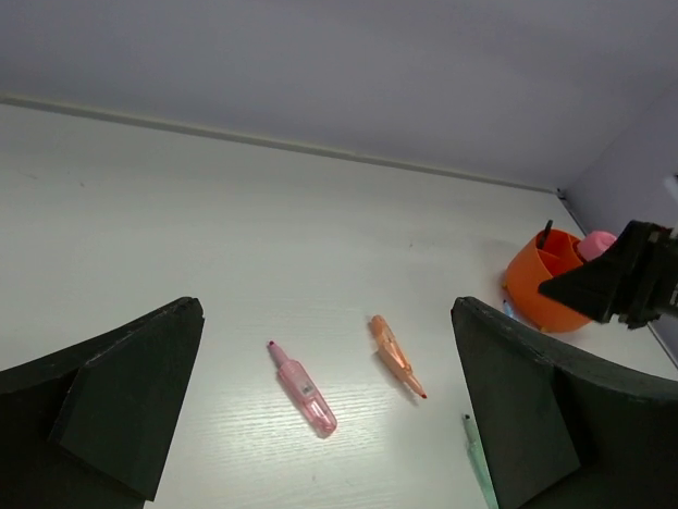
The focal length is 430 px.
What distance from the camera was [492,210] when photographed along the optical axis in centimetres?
80.8

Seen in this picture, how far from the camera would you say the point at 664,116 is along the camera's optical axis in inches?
32.01

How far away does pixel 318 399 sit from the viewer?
0.441 m

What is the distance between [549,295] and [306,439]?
293 millimetres

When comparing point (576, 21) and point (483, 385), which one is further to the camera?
point (576, 21)

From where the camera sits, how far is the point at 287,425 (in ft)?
1.391

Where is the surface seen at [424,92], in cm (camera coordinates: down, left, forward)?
(-27.0, -14.4, 71.2)

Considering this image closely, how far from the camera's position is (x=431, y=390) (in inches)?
20.07

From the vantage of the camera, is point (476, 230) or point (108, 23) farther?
point (476, 230)

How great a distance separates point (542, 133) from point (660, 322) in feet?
1.389

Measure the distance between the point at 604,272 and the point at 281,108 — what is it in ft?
1.678

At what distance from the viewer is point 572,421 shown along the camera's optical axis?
0.240ft

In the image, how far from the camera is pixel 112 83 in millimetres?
596

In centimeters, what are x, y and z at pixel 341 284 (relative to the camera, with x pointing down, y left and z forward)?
(4.0, -0.3, 56.3)

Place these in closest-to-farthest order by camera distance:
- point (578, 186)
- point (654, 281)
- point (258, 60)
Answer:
1. point (654, 281)
2. point (258, 60)
3. point (578, 186)

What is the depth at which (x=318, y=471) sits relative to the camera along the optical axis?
0.407 metres

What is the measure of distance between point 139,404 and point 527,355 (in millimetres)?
93
